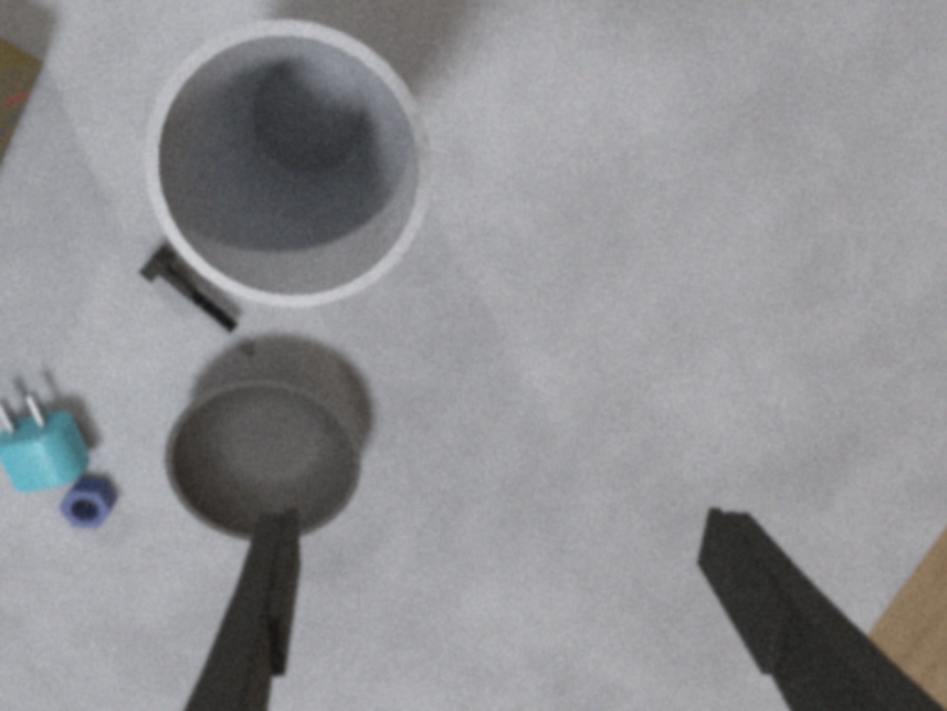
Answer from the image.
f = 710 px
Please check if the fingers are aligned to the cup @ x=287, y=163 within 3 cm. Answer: no
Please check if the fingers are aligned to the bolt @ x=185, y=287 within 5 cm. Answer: no
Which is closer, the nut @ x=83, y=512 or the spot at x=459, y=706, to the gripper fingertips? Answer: nut @ x=83, y=512
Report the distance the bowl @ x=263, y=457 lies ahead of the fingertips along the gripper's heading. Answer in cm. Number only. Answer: 18.0
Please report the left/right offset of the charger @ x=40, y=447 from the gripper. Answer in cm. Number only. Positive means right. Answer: -15.0
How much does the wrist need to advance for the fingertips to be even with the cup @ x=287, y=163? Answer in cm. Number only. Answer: 17.9
